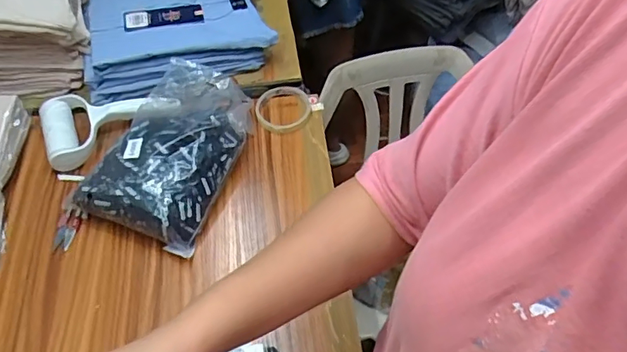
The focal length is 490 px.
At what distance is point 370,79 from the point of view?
101.2 centimetres

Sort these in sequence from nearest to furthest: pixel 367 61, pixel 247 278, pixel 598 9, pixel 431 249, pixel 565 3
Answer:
1. pixel 598 9
2. pixel 565 3
3. pixel 431 249
4. pixel 247 278
5. pixel 367 61

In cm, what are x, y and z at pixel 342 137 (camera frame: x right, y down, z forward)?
(10.8, -14.4, 185.3)

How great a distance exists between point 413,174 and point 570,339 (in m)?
0.182

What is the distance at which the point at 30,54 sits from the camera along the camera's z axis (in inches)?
28.73

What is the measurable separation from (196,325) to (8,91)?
0.638 m

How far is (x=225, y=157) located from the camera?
2.180 feet

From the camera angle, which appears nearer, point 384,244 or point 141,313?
point 384,244

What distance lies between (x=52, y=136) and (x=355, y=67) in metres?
0.563

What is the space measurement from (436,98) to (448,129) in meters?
0.774

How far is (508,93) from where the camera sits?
0.929 feet

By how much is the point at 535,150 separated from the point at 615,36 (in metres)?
0.061

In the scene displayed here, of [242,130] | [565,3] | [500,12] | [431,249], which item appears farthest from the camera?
[500,12]

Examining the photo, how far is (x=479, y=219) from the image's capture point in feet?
0.865

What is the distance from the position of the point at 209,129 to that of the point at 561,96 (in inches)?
19.52

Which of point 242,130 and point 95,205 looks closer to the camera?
point 95,205

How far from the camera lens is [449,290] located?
0.269 m

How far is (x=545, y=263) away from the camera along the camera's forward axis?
8.99 inches

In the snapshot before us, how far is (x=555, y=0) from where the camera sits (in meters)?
0.267

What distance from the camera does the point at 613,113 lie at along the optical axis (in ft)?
0.703

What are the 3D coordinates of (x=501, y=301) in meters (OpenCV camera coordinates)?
(0.094, 0.063, 0.246)

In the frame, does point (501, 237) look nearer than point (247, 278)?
Yes

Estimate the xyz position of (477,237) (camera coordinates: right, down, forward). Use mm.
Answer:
(87, 33, 262)
